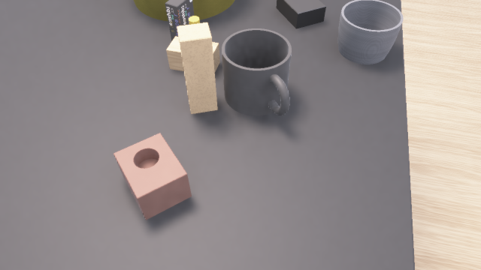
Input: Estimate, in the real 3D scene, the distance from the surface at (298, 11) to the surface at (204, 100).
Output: roughly 220 millimetres
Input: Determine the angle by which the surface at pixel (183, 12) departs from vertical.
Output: roughly 0°
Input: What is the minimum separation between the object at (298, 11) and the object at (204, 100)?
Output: roughly 186 millimetres
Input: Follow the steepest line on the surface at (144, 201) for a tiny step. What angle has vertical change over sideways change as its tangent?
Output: roughly 90°
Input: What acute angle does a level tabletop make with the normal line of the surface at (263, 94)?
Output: roughly 0°
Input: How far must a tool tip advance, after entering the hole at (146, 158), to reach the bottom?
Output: roughly 17 millimetres
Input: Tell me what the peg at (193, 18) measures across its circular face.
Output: roughly 13 millimetres
